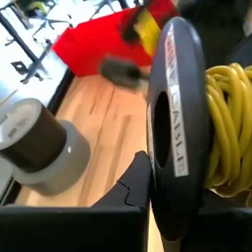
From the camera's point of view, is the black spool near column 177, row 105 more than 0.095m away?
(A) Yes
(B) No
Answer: B
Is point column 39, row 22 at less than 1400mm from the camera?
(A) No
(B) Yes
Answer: A
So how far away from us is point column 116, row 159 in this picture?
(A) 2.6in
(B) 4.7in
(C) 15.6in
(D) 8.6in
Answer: C
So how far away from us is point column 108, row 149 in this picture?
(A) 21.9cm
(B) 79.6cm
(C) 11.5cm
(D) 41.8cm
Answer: D
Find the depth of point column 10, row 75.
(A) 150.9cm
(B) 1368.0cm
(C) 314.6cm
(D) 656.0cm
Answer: C
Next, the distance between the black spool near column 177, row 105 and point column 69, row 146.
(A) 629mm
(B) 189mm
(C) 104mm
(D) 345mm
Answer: D
